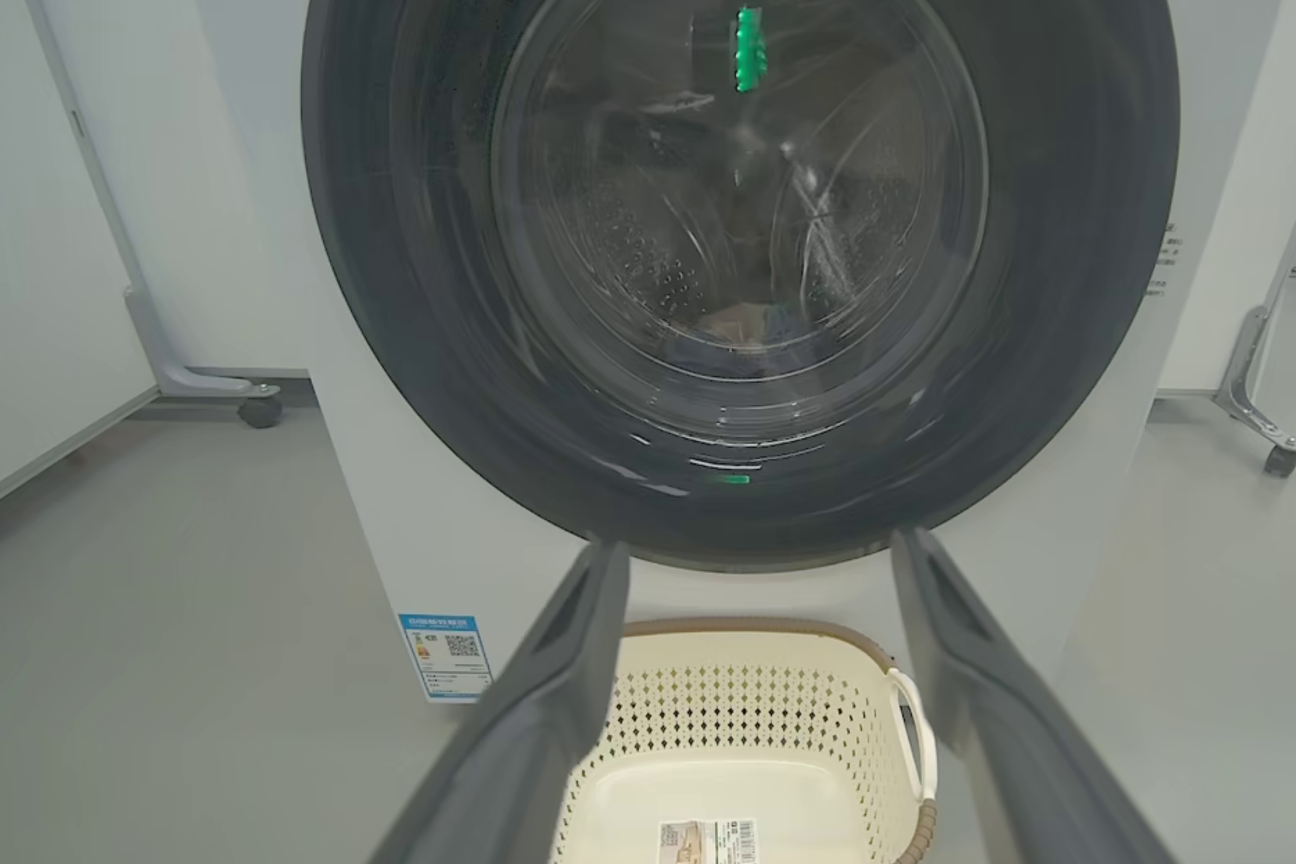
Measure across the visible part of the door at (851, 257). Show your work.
Actual size ≈ 45.1 cm
Opposite edges: (329, 257), (1149, 257)
Size in pixels = 1149 − 329 = 820 px
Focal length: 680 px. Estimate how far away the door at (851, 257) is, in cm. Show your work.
Distance = focal length × actual size / size in pixels = 680 × 45.1 / 820 = 37.4 cm
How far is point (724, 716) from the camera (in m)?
0.573
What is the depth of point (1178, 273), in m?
0.415
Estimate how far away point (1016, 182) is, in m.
0.383
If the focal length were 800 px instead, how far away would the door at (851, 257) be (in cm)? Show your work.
Distance = focal length × actual size / size in pixels = 800 × 45.1 / 820 = 44.0 cm
